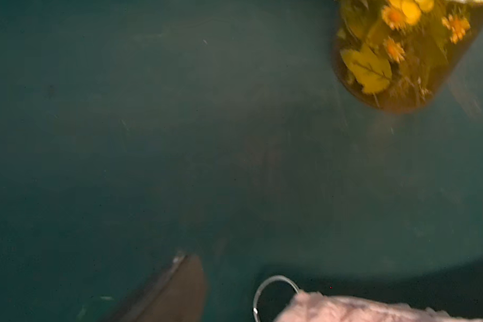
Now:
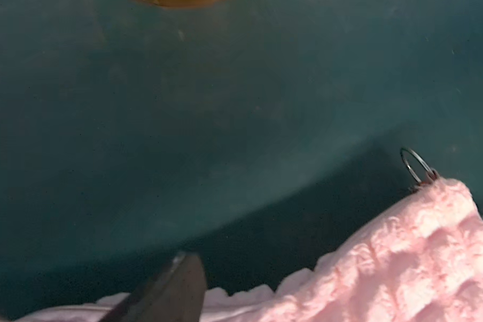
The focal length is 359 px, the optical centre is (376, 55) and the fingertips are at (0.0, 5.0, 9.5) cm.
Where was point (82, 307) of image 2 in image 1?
[362, 299]
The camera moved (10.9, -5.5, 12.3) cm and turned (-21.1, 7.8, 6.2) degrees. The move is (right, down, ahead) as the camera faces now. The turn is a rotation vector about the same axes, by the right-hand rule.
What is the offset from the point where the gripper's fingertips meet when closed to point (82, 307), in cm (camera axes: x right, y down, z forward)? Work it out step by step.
Same point in image 1: (362, 299)
Lens distortion: small
Corrected for the turn = (362, 299) rotated by (21.1, -7.8, -6.2) degrees = (334, 142)
Shift in x = 334 - 82 = 252 px
Pixels from centre = 334 - 376 = -42 px
Depth = (focal length * move right - pixels from centre * move ahead) / shift = (359 * 10.9 - (-42) * 12.3) / 252 = (3913.1 - (-516.6)) / 252 = 4429.7 / 252 = 17.6 cm
Right of the camera ≈ -14.5 cm
Down from the camera ≈ 11.5 cm
Offset = (right, down, depth) - fingertips = (-14.5, 11.5, 17.6) - (0.0, 5.0, 9.5) = (-14.5, 6.5, 8.1) cm
Would the fingertips close on that exact spot? no
